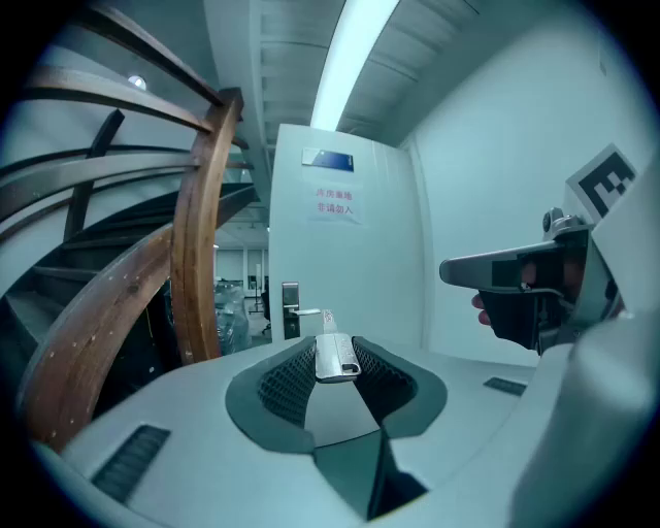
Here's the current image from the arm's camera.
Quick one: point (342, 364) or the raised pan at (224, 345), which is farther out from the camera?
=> can't see any raised pan
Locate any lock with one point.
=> (292, 309)
